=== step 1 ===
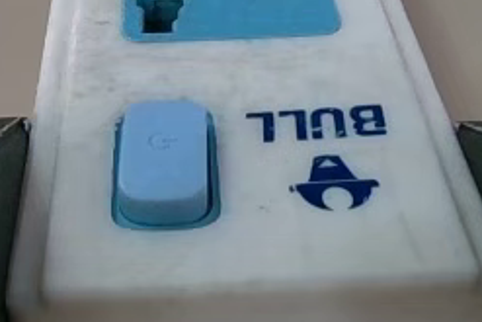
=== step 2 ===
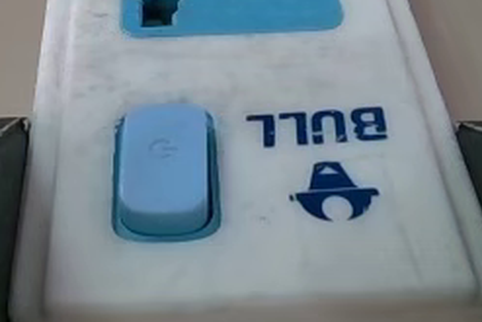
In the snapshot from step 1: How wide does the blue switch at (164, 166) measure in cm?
1.2 cm.
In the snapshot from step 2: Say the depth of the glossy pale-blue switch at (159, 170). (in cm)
8.9 cm.
